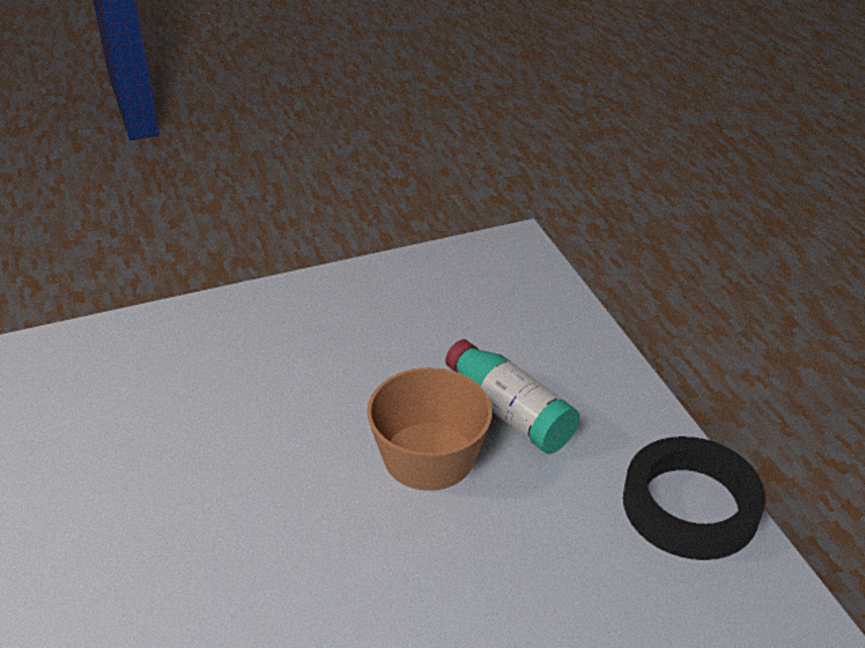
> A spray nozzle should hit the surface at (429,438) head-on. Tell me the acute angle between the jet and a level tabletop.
About 90 degrees.
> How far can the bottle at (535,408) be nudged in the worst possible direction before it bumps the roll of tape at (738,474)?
About 2.3 inches.
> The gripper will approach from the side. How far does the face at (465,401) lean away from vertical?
About 12 degrees.
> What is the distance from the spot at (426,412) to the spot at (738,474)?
About 10.4 inches.
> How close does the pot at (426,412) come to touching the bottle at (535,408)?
About 0.8 inches.
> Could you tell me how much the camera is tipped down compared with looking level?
About 40 degrees.
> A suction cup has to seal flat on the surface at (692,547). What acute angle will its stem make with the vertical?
About 90 degrees.
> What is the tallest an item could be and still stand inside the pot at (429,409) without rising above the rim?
About 2.1 inches.
